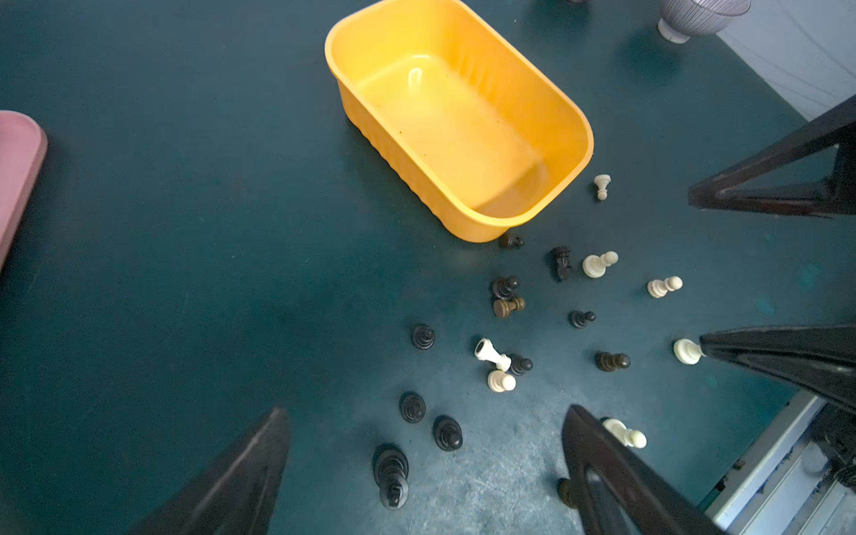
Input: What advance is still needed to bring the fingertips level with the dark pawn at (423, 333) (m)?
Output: 0.134 meters.
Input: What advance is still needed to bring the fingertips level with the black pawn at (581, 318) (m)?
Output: 0.157 meters.
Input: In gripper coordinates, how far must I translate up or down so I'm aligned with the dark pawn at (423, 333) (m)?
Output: 0.074 meters down.
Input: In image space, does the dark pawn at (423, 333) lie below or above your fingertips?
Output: Above.
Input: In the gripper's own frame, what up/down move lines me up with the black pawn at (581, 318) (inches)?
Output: 3.1 inches down.
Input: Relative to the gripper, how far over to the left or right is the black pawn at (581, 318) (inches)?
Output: 5.6 inches to the right.
